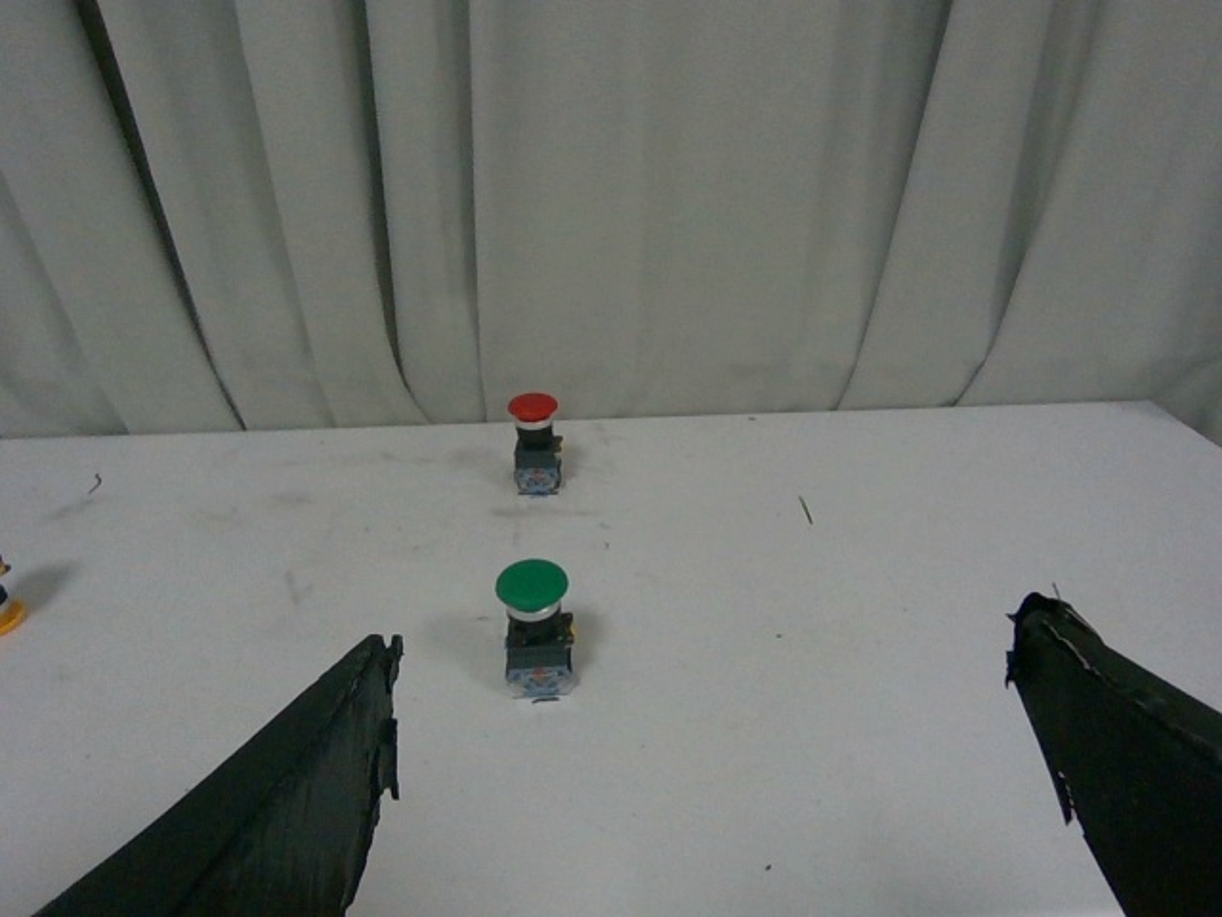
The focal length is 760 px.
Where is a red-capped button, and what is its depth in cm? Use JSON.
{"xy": [537, 405], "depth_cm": 58.4}
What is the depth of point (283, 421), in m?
0.702
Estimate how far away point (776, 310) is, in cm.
65.4
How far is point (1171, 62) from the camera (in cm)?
54.0
